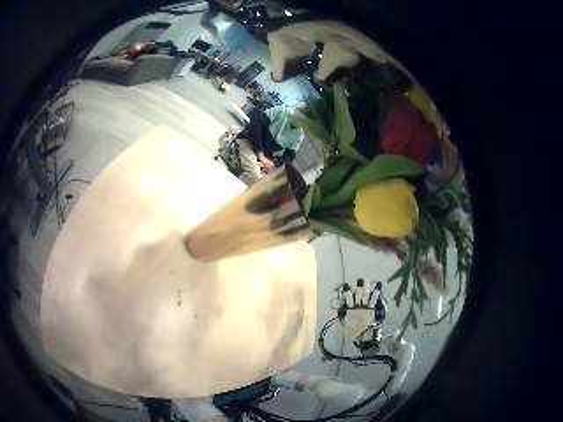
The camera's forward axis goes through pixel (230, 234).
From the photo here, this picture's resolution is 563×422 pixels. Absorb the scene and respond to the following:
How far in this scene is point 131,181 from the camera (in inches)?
9.87

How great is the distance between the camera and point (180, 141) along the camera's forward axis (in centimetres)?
37.8

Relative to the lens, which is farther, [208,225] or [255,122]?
[255,122]

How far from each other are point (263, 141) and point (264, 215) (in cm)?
126.0

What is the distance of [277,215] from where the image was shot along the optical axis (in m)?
0.14

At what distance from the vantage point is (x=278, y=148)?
1.12 m

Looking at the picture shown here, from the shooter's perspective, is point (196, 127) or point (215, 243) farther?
point (196, 127)

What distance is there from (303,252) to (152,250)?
2.791 feet

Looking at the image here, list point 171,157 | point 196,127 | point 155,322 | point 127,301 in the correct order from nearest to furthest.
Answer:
point 127,301
point 155,322
point 171,157
point 196,127

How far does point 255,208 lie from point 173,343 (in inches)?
12.61

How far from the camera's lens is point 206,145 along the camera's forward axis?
4.946 ft

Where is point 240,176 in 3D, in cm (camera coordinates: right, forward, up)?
(6.7, 107.5, 49.6)

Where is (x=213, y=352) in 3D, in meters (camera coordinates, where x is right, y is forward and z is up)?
(-0.048, 0.265, -0.309)

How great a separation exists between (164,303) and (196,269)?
107 millimetres

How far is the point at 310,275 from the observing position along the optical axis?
31.72 inches

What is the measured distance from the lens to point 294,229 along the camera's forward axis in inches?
5.55

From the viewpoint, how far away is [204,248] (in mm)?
253

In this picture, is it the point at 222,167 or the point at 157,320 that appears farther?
the point at 222,167

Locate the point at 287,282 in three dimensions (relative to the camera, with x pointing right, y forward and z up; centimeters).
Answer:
(26.3, 57.6, -23.0)

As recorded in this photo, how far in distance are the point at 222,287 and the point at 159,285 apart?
166 mm

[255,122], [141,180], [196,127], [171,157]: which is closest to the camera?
[141,180]

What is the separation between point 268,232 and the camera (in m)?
0.16

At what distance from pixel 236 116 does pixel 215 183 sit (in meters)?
3.18
